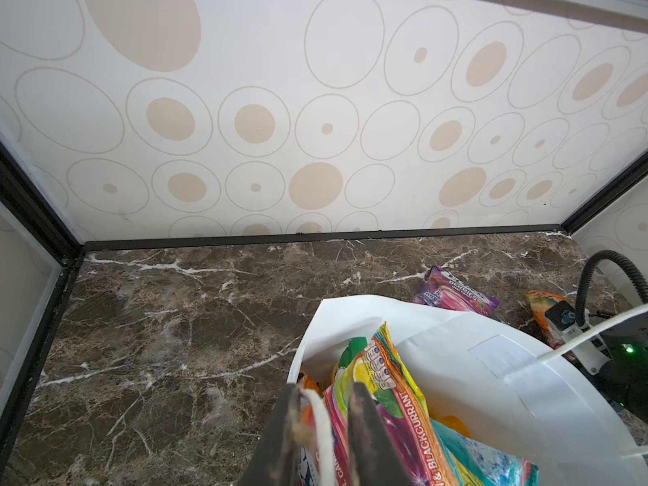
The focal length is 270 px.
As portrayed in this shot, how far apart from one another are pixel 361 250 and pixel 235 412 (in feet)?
1.141

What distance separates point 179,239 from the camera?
51.3 centimetres

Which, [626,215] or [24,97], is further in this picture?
[626,215]

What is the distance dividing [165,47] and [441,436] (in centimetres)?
44.6

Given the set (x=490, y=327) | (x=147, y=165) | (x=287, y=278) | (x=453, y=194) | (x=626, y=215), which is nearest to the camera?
(x=490, y=327)

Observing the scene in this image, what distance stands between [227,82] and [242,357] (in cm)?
35.7

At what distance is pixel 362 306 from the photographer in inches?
8.06

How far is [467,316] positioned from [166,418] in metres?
0.374

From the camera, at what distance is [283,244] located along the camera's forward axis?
0.542 metres

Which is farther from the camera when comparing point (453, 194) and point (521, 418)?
point (453, 194)

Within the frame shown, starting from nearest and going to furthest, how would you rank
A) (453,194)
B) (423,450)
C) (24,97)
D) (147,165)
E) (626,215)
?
(423,450) < (24,97) < (147,165) < (453,194) < (626,215)

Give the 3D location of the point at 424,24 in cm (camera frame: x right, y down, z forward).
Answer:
(12.9, -26.2, 34.9)

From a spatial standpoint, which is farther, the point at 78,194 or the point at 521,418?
the point at 78,194

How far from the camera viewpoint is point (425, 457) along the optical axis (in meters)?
0.172

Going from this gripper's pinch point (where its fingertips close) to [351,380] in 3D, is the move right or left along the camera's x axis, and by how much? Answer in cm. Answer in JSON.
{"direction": "right", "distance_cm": 2.2}

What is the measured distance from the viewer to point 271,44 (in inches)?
12.98

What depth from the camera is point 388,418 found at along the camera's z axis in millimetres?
186

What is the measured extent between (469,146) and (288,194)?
0.354m

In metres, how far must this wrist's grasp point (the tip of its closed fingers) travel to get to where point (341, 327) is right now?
0.118

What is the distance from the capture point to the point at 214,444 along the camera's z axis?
0.338m

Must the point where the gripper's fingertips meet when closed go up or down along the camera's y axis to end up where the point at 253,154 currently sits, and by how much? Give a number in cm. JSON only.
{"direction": "up", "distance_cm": 18.4}

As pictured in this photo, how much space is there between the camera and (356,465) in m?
0.069

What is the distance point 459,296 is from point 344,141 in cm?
32.4

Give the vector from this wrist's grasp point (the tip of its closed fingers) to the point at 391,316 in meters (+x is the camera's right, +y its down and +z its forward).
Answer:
(0.055, 0.005, 0.128)

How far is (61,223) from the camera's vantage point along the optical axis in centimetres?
44.0

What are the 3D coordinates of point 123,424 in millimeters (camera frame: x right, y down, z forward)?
(-248, 209, 334)

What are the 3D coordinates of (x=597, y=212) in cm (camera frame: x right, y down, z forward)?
(72.9, -7.7, 72.4)
